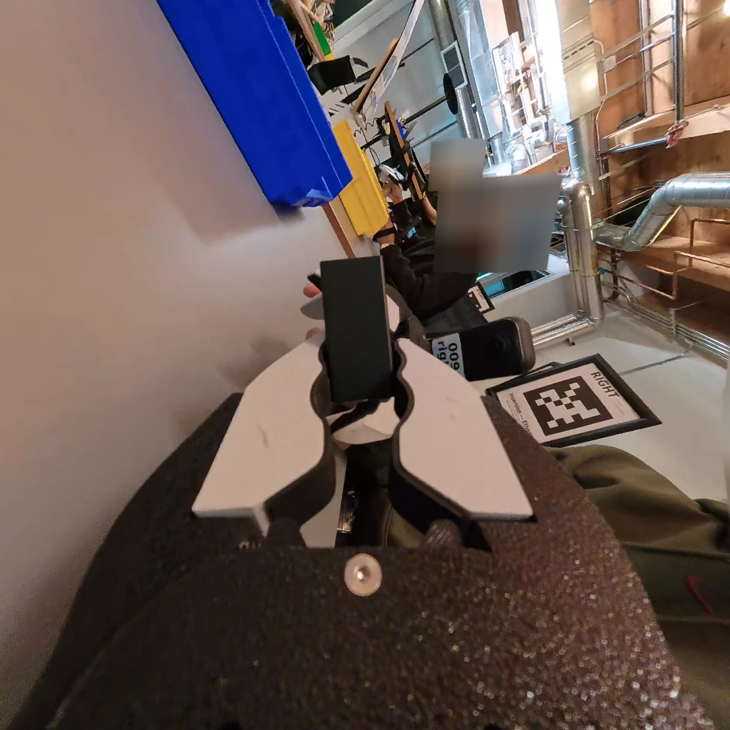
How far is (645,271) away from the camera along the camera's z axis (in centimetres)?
346.7

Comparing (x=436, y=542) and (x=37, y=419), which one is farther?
(x=37, y=419)

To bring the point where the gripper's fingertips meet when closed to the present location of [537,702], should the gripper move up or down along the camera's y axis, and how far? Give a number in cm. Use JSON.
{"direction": "down", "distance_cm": 5.2}

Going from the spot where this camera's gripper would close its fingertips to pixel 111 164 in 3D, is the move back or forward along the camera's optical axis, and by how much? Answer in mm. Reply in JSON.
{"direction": "forward", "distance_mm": 58}

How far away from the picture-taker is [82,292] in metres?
0.15

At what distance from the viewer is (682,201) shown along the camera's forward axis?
85.65 inches

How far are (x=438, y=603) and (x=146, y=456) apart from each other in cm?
16.1

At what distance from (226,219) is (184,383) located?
0.20 metres

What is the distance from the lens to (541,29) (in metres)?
2.76

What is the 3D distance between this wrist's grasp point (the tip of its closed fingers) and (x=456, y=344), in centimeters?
14.4

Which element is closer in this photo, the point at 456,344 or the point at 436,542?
the point at 436,542

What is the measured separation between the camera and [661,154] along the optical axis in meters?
3.09

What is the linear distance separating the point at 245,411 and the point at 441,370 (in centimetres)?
6.3

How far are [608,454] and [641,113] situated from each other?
465.2 cm

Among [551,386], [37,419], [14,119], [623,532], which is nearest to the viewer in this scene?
[37,419]

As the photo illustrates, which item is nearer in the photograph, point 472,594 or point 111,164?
point 472,594

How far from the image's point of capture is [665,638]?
24.4 centimetres

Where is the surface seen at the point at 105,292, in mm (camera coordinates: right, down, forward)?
(-140, -39, 165)

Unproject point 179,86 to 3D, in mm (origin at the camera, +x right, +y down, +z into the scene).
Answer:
(-193, -290, 319)

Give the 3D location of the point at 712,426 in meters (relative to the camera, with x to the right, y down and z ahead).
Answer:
(2.671, 0.472, 2.353)

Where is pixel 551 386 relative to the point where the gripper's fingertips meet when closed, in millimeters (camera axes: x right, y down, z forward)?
(520, 71, 709)

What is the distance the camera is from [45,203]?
154mm

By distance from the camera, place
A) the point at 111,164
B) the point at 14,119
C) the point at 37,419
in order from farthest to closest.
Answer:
the point at 111,164 → the point at 14,119 → the point at 37,419

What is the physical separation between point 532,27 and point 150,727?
5786 mm

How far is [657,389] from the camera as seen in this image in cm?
277.6

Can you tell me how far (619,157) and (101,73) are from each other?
469.0cm

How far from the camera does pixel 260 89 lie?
362 mm
